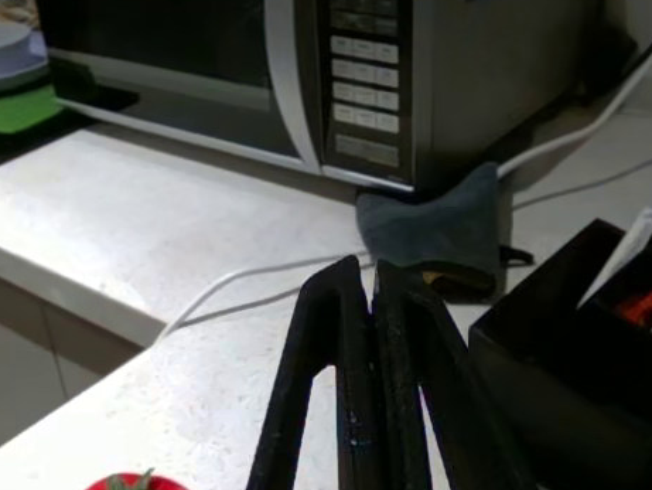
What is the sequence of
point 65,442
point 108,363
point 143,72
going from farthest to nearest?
point 143,72
point 108,363
point 65,442

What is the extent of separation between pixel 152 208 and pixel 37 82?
36.8 centimetres

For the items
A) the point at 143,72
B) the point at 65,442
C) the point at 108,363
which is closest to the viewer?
the point at 65,442

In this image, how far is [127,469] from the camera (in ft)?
1.848

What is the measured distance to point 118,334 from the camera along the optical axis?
0.754m

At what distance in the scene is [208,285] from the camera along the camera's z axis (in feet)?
2.362

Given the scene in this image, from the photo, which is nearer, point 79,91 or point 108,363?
point 108,363

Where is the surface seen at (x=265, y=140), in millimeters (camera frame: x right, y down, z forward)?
(-56, -95, 865)

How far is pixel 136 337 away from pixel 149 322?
0.030m

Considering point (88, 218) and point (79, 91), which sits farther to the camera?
point (79, 91)

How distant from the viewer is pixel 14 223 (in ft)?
2.822

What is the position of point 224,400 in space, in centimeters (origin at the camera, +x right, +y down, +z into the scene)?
(-6.9, 10.6, 61.8)

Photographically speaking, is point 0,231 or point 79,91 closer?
point 0,231

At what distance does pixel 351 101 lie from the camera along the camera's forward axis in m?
0.785

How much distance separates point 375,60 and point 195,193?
231mm

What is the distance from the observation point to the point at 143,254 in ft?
2.612

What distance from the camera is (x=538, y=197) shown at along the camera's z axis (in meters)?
0.850

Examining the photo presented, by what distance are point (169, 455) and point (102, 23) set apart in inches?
20.31

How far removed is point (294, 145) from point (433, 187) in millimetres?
132

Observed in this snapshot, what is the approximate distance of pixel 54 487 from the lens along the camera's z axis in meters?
0.551

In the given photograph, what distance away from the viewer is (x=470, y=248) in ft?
2.328

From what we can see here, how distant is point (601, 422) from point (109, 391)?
1.092 ft

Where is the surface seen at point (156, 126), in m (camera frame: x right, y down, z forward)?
(-0.172, -0.119, 0.945)
